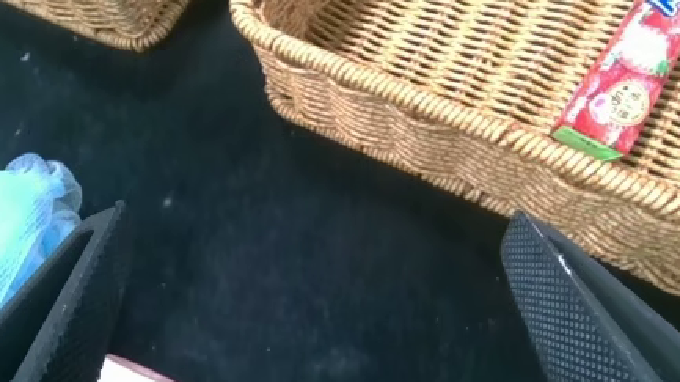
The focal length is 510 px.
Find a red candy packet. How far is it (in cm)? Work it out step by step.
Location: (616, 96)
Edge pixels: (615, 35), (671, 66)
Span in the image = sqrt((671 - 615)^2 + (66 - 35)^2) = 64 px
True span: about 2.6 cm
Distance from the camera = focal length * true span / span in the image = 510 * 2.6 / 64 = 20.7 cm
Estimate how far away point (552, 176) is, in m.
0.183
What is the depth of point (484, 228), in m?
0.236
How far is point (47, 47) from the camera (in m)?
0.335
